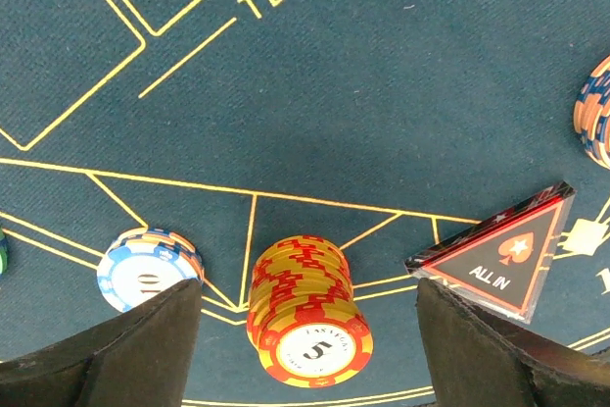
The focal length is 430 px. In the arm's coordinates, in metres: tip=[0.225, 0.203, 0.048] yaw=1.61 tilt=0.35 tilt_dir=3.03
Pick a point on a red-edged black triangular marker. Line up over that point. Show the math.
Red-edged black triangular marker: pixel (489, 261)
Going straight down, the gripper lands at: (305, 312)
Gap right in the image ≈ 0.077 m
Gap up in the image ≈ 0.001 m
Image right, in the arm's axes = (cos(yaw), sin(yaw)) = (cos(1.61), sin(1.61)) = (-0.039, 0.999)
Image up, in the arm's axes = (-sin(yaw), cos(yaw)) = (-0.999, -0.039)
Move = gap right × image right + gap up × image up = 0.077 × (-0.039, 0.999) + 0.001 × (-0.999, -0.039) = (-0.004, 0.077) m
Goal = tip + move = (0.225, 0.203) + (-0.004, 0.077) = (0.221, 0.280) m
Distance to move = √((-0.004)² + 0.077²) = 0.077 m
Lined up to begin with (within 0.02 m)? 0.077 ≥ 0.02, so no
